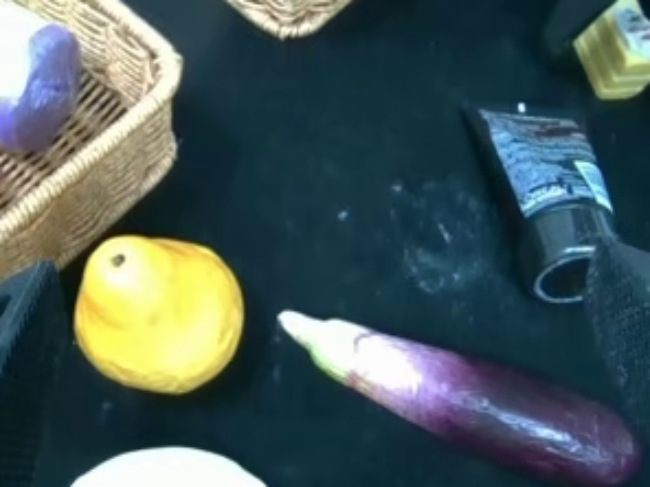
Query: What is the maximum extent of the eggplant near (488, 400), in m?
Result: ~0.17 m
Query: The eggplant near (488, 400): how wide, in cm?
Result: ~4 cm
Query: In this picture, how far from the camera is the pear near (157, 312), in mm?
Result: ~274 mm
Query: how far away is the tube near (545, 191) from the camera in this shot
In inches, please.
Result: ~14 in
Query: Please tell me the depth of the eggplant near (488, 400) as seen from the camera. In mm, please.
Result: ~312 mm
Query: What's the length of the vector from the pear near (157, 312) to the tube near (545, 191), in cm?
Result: ~21 cm
